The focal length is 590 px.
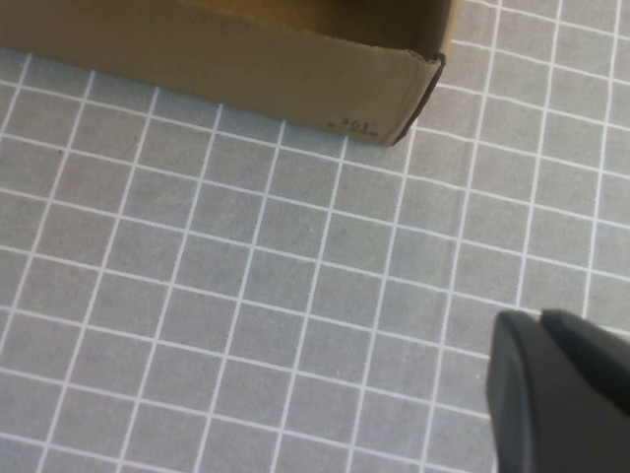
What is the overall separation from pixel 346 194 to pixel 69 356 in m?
0.22

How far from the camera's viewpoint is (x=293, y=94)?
39.7 centimetres

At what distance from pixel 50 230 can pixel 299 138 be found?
0.624 ft

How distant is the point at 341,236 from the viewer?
43.2cm

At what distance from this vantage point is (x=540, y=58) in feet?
1.56

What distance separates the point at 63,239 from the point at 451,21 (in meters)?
0.29

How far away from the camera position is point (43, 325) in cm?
40.3

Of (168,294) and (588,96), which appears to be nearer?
(168,294)

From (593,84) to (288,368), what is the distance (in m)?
0.33

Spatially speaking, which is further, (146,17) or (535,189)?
(535,189)

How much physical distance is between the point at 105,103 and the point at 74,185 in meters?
0.07

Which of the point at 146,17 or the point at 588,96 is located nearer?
the point at 146,17

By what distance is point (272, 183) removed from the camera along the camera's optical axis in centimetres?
43.8

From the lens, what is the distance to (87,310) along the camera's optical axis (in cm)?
40.7

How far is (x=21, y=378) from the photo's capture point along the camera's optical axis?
394mm

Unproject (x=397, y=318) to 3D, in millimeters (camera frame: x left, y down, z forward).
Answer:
(-64, 53, 420)

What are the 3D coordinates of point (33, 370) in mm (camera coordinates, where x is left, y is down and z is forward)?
(181, 84, 396)

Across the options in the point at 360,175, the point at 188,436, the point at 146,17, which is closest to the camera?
the point at 146,17

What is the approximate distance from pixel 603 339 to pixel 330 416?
0.32m

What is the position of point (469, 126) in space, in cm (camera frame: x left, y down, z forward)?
(-12.5, -9.0, 45.9)

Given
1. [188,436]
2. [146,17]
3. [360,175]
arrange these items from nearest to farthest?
1. [146,17]
2. [188,436]
3. [360,175]

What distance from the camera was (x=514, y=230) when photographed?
0.44m

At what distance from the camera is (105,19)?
360 millimetres
